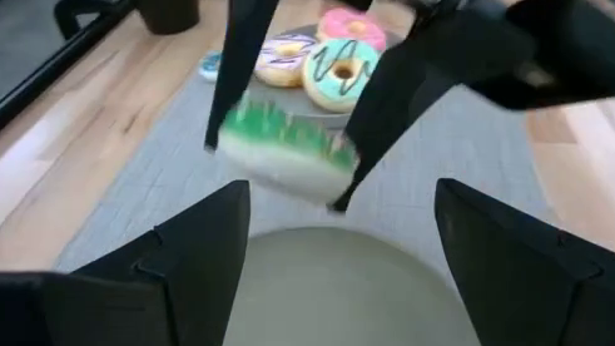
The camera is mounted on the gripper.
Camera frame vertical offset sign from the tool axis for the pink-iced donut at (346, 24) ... up
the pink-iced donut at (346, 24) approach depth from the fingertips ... 15 inches
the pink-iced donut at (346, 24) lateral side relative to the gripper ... right
